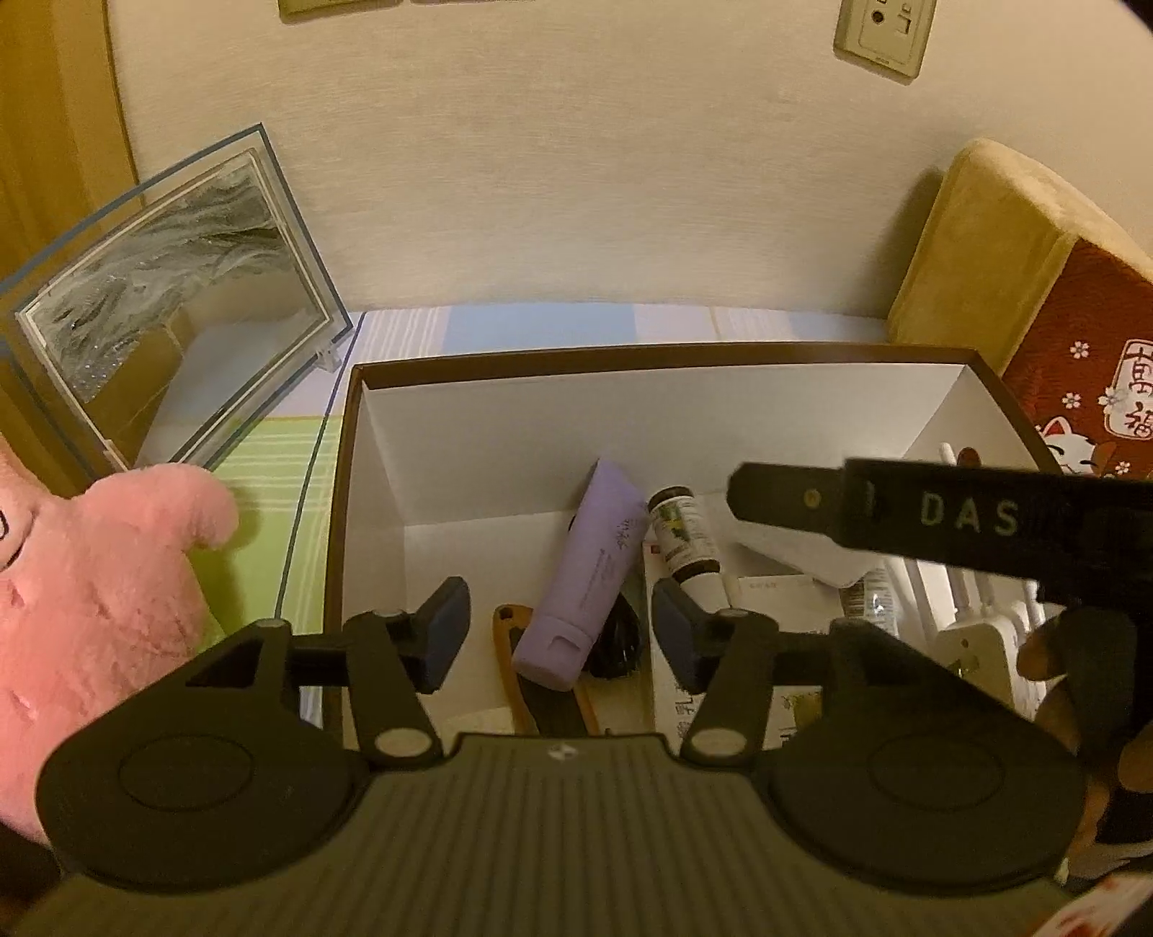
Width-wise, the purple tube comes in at 3 cm.
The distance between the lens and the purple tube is 24 cm.
